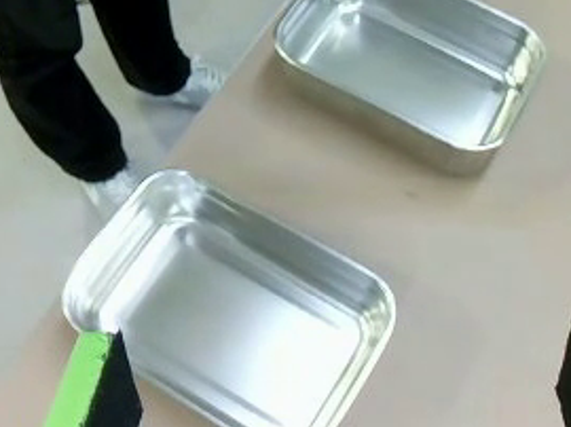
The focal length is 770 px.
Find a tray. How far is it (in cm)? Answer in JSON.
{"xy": [252, 322], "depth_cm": 50.0}
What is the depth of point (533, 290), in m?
0.517
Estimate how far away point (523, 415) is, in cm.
47.2
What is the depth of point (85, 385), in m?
0.117
